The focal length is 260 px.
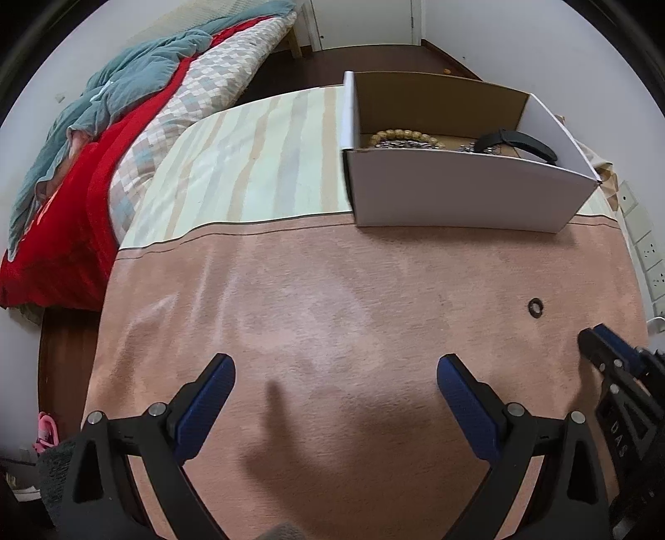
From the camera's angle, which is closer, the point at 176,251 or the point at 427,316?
the point at 427,316

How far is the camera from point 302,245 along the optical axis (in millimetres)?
175

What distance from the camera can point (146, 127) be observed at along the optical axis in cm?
27.5

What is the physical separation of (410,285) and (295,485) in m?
0.143

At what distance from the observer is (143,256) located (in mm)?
195

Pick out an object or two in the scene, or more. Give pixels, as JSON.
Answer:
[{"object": "black band", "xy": [520, 146]}]

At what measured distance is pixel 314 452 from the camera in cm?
12.2

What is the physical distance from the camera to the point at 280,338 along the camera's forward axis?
0.151m

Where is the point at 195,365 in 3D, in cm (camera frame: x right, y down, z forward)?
(-9.5, 5.7, 14.9)

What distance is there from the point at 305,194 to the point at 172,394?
183mm

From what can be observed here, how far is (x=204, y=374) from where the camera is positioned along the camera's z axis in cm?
9.0

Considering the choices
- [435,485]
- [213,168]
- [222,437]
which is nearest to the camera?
[435,485]

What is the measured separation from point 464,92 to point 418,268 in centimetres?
16.8

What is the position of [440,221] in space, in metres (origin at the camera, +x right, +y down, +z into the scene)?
(0.073, -0.042, 0.161)

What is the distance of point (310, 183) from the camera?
7.76 inches

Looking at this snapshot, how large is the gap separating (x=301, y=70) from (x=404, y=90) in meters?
1.691

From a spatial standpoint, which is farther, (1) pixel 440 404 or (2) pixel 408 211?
(2) pixel 408 211

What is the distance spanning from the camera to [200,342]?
155 mm
